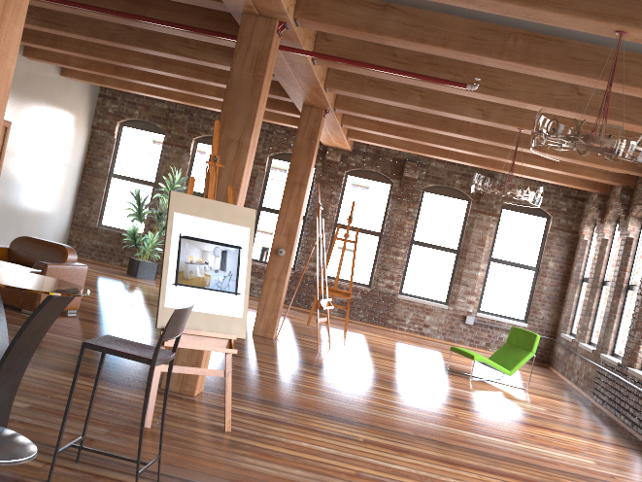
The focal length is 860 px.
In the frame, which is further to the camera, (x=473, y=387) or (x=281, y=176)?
(x=281, y=176)

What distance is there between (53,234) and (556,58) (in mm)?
11413

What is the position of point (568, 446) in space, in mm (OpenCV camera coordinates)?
(2405, 1995, 8290)

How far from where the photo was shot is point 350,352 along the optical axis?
38.3 feet

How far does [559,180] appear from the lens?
13.8 meters

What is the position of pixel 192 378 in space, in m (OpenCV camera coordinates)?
(-1.03, 1.10, 6.89)

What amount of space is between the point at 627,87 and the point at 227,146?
3170 millimetres

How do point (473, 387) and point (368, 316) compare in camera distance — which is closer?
point (473, 387)

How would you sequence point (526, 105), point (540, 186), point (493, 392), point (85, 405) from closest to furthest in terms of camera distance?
1. point (85, 405)
2. point (526, 105)
3. point (540, 186)
4. point (493, 392)

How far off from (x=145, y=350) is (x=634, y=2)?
353cm

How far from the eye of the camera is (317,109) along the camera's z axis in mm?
11253

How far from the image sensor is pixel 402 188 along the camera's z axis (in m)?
15.9

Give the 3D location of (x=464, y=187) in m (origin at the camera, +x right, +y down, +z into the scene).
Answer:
(2.65, -0.99, 15.83)

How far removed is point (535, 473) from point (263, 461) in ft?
8.21

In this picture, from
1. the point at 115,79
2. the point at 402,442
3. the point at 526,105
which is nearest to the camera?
the point at 402,442

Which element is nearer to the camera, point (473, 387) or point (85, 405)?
point (85, 405)

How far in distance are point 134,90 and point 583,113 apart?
1070 cm

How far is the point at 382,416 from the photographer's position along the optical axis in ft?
25.5

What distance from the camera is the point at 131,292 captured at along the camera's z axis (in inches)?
515

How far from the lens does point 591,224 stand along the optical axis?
15.1 meters

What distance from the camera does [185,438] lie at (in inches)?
221

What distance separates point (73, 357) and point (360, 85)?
4432 mm

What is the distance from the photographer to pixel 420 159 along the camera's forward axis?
15.9 metres
